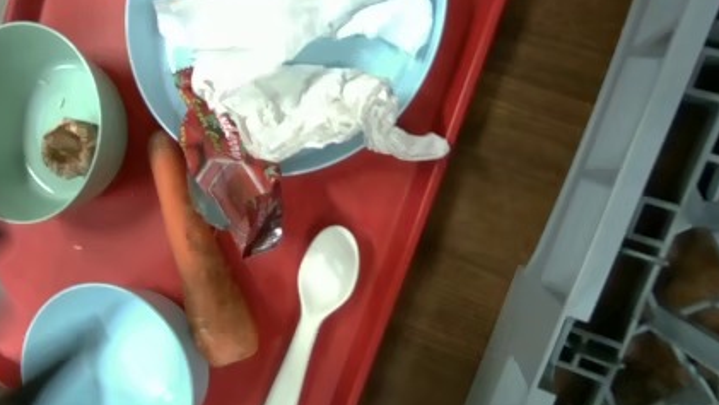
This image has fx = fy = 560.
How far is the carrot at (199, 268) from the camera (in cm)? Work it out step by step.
Physical size ≈ 14.3 cm
Edge pixels: (150, 138), (236, 362)
Size in pixels = sqrt((236 - 150)^2 + (362 - 138)^2) = 240 px
Depth = focal length * physical size / size in pixels = 560 * 14.3 / 240 = 33.4 cm
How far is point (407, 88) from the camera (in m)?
0.29
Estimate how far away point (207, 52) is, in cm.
29.7
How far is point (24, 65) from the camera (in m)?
0.36
